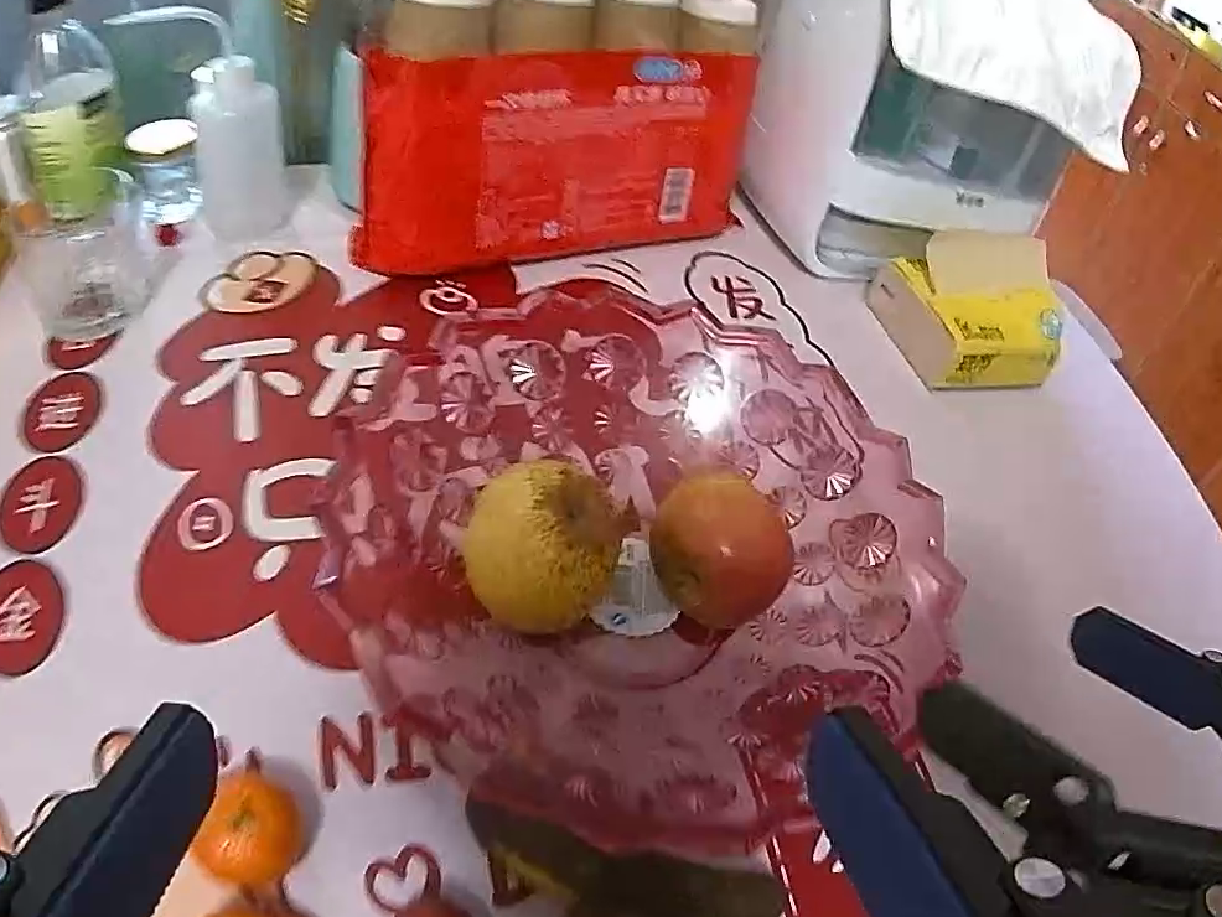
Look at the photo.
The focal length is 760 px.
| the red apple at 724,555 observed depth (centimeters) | 30 |
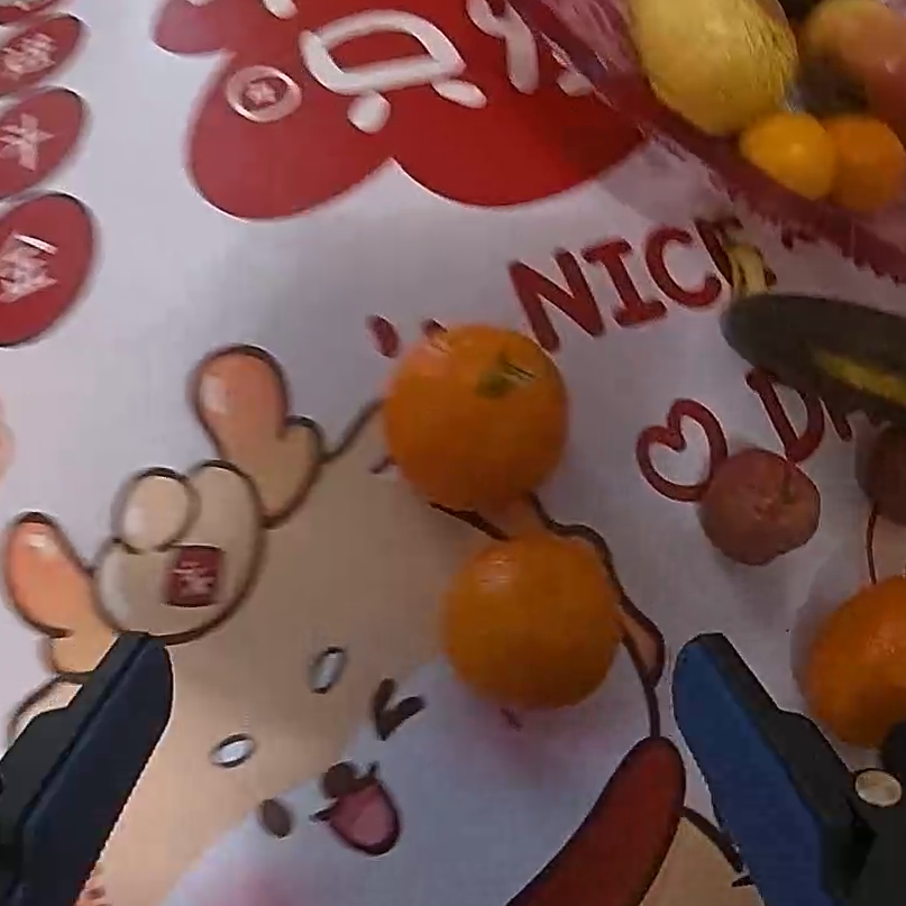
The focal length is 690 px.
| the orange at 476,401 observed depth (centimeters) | 15 |
